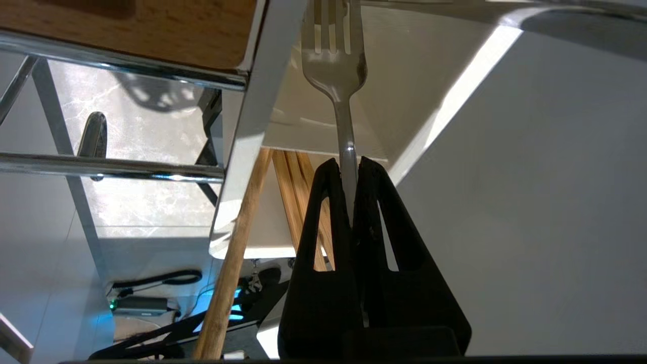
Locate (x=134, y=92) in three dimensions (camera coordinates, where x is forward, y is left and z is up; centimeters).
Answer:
(74.5, 43.4, 21.5)

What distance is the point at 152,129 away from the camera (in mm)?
833

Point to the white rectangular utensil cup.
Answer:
(404, 101)

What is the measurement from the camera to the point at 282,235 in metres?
0.191

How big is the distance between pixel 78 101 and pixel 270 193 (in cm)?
77.7

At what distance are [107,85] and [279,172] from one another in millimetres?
725

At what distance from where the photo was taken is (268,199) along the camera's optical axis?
7.74 inches

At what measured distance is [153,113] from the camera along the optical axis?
2.623ft

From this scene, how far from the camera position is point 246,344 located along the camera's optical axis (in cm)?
39.8

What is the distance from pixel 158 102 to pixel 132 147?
176mm

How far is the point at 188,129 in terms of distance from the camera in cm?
85.6

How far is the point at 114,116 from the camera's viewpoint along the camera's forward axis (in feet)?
2.573

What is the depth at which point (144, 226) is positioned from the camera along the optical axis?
3.734 feet

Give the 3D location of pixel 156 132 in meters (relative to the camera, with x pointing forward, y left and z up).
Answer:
(0.844, 0.433, 0.139)
